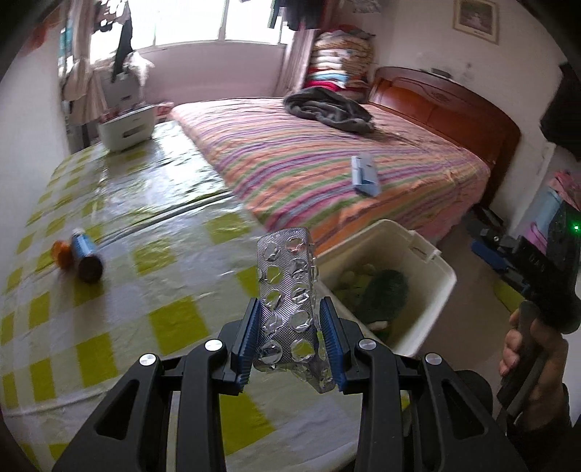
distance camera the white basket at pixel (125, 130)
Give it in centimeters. That's 47.2 centimeters.
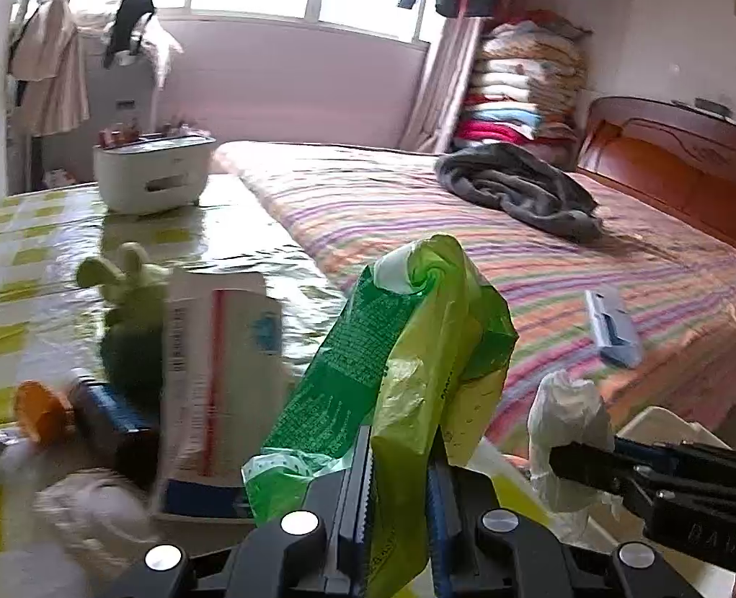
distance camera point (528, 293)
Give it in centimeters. That's 56.7 centimeters.
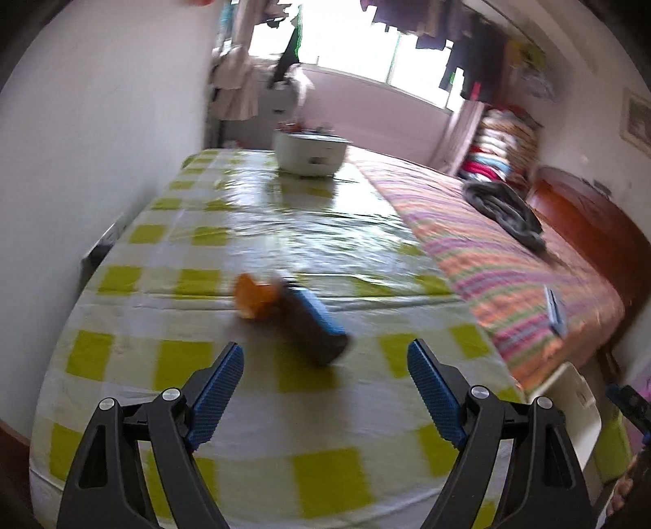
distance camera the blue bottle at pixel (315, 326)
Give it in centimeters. That's 21.0 centimeters.
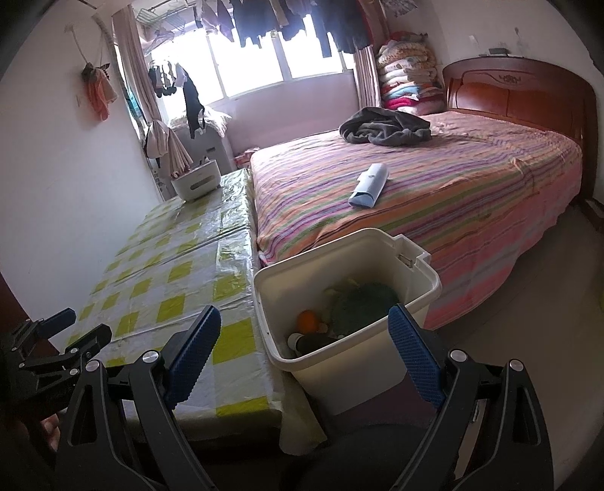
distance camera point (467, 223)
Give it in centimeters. That's 43.9 centimeters.
